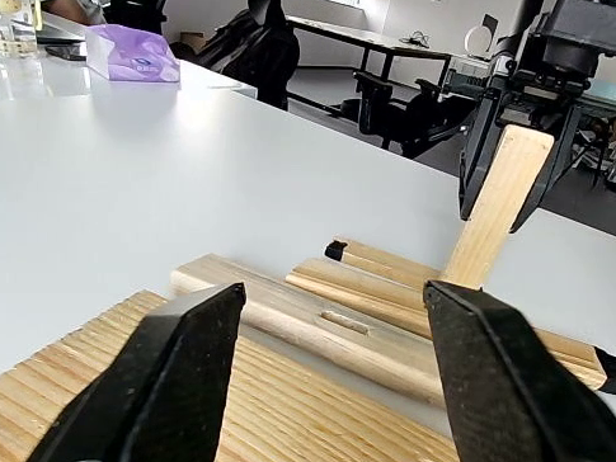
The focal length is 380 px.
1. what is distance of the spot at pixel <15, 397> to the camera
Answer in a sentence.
The depth at the spot at pixel <15, 397> is 15.2cm.
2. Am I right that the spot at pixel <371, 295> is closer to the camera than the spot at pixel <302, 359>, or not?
No
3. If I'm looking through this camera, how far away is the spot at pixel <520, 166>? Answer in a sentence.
The range from the camera to the spot at pixel <520, 166> is 21.2cm.
